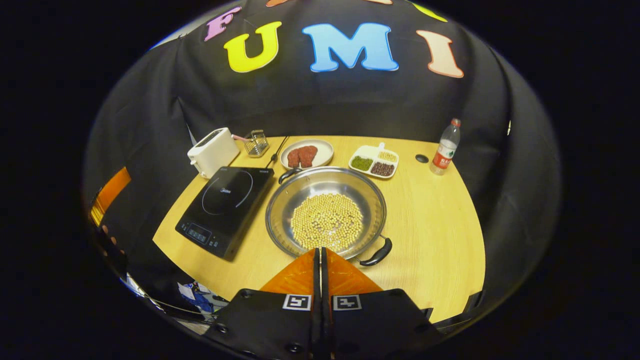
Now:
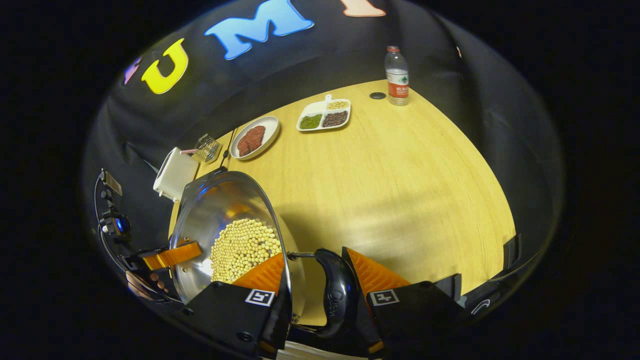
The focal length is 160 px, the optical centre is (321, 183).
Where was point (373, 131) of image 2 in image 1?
[409, 189]
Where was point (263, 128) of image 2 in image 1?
[315, 149]
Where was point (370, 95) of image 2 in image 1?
[416, 155]
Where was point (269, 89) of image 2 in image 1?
[335, 116]
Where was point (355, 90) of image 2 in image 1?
[405, 145]
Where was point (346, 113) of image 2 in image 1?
[392, 167]
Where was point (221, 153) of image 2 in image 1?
[267, 154]
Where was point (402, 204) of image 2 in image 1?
[411, 253]
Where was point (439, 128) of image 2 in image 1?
[459, 202]
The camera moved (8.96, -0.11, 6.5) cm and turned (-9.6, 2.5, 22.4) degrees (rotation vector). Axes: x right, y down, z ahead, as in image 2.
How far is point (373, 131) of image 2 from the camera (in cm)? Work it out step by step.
Same point in image 1: (409, 189)
Lens distortion: too large to triangulate
Depth ≈ 36.0 cm
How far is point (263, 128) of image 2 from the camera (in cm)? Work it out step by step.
Same point in image 1: (315, 149)
Lens distortion: too large to triangulate
Depth ≈ 52.1 cm
